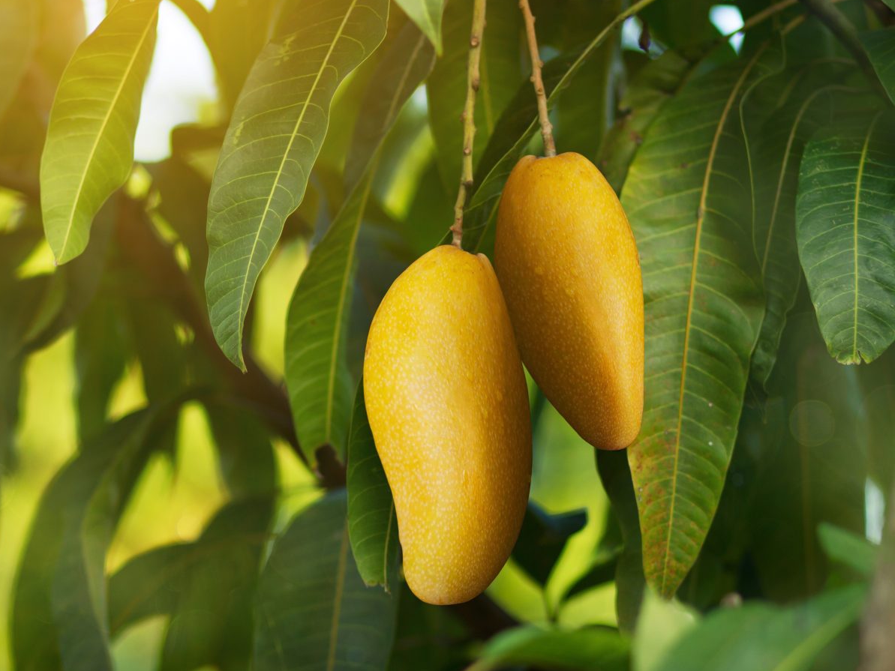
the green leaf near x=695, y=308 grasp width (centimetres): 4.5
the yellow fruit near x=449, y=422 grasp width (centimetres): 5.2
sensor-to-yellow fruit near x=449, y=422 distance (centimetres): 47.3
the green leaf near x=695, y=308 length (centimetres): 20.5
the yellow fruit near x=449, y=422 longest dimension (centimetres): 11.8
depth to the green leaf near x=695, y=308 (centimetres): 56.7
